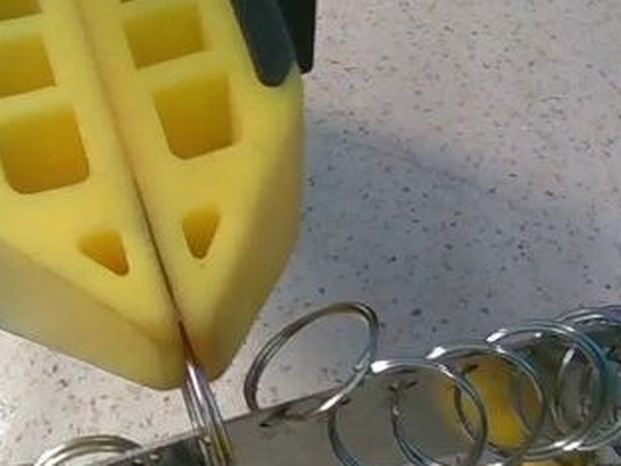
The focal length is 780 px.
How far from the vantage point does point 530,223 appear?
0.357 m

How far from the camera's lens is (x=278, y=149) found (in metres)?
0.099

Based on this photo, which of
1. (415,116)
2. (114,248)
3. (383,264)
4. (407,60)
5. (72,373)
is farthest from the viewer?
(407,60)

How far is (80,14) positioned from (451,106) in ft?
1.057

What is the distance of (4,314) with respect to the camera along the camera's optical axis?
0.100 m

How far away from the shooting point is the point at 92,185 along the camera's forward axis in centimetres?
9.2

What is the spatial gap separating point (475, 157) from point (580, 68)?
9.8cm

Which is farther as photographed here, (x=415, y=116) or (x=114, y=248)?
(x=415, y=116)

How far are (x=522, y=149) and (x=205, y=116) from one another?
309 mm

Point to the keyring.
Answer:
(439, 407)

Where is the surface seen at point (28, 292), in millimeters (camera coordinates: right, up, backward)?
(-35, -7, -94)

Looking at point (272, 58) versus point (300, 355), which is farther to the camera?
point (300, 355)

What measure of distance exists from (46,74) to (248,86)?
0.026 metres

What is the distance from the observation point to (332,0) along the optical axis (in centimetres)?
45.1

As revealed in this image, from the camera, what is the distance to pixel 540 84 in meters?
0.417

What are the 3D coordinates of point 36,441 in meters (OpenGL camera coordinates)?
(-0.099, -0.075, -0.276)

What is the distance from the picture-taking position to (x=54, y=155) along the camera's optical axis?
0.317 ft

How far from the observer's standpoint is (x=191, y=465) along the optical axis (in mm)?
106
